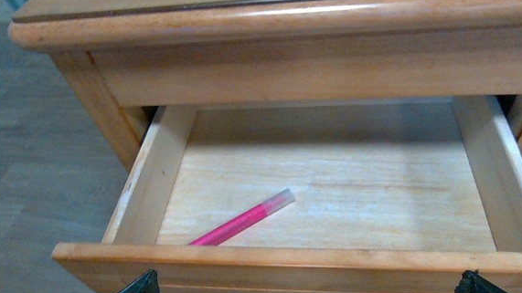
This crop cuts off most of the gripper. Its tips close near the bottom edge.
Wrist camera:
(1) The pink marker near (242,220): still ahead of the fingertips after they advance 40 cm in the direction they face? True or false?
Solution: false
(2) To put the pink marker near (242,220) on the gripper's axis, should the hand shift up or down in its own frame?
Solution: down
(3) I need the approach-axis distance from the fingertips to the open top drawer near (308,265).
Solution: about 10.4 cm
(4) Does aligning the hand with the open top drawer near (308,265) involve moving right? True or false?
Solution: true
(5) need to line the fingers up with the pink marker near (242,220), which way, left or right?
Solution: left
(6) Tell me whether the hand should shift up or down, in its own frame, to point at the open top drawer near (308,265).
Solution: down
